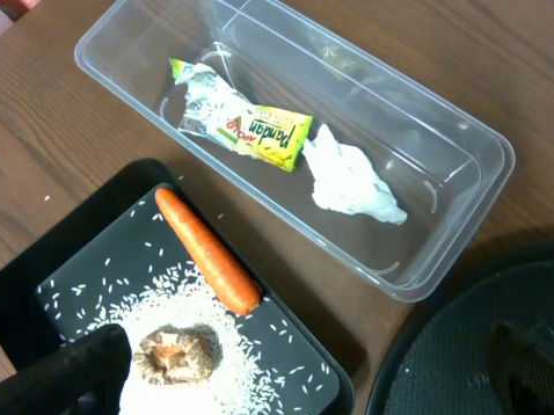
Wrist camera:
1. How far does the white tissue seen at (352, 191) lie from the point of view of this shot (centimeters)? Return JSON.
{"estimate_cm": 31.6}
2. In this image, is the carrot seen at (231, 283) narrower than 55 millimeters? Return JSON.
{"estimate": true}
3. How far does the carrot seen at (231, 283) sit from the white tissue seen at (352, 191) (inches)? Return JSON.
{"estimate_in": 5.0}
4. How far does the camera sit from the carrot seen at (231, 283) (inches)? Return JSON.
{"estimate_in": 12.3}
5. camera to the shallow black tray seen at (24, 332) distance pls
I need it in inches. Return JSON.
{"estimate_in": 12.7}
